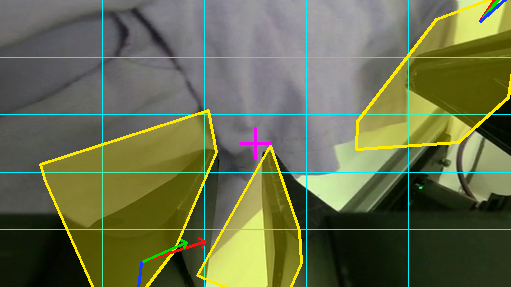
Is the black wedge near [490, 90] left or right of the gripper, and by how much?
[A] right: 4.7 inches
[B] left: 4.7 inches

[A]

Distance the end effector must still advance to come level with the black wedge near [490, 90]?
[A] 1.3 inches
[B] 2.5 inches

[A]

